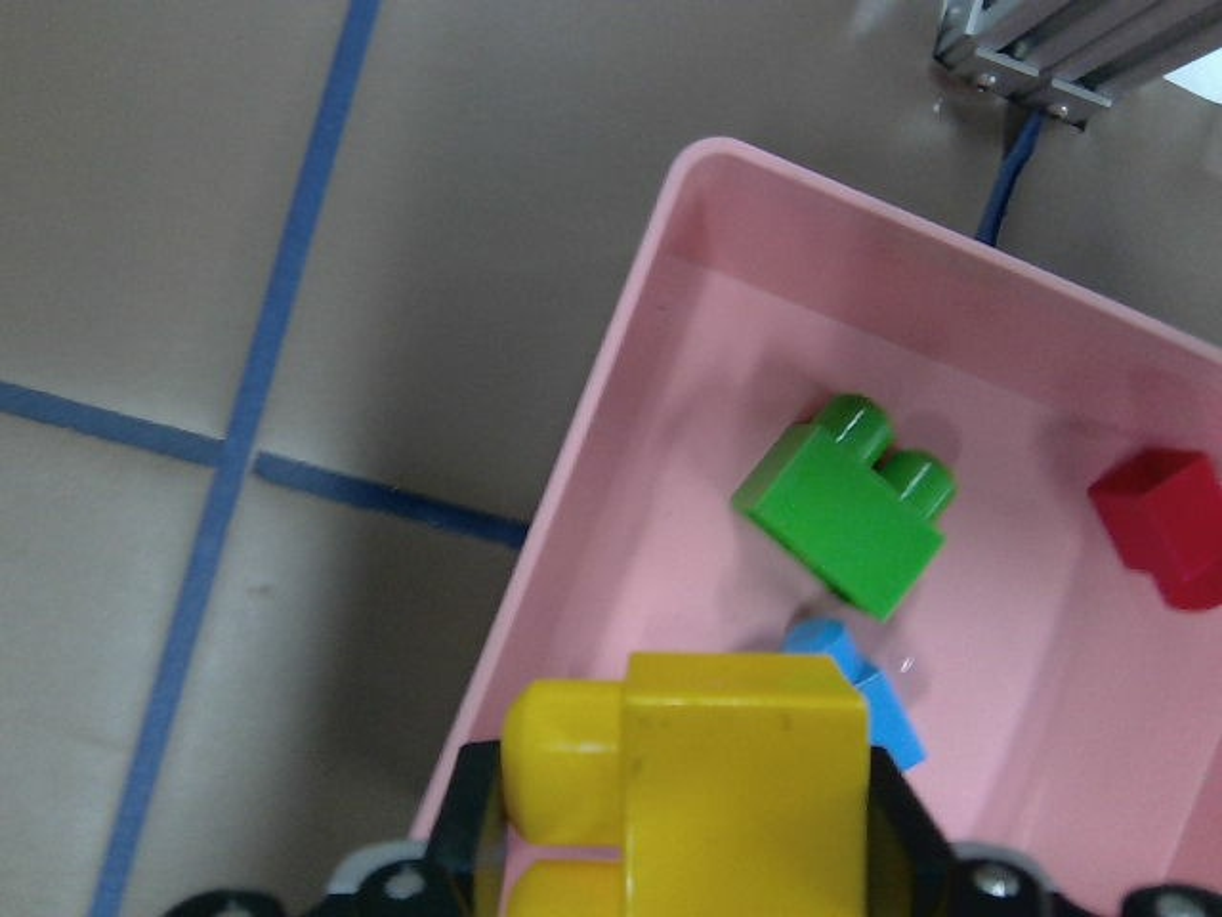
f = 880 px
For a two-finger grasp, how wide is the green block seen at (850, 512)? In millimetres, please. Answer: 62mm
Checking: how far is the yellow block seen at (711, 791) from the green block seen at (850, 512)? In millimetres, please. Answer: 155mm
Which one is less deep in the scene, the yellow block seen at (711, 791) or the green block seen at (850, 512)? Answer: The yellow block
